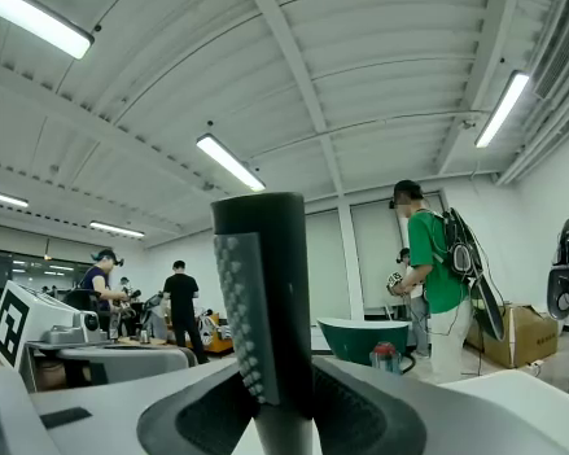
**Question:** What's the depth of pixel 263,153 in this frame?
**Answer:** 7.8 feet

**Question:** Now find how far pixel 154,149 is from pixel 438,284.
**Answer:** 10.5 feet

**Question:** What's the z-distance of pixel 438,284 from the camera?
**Answer:** 3.3 feet

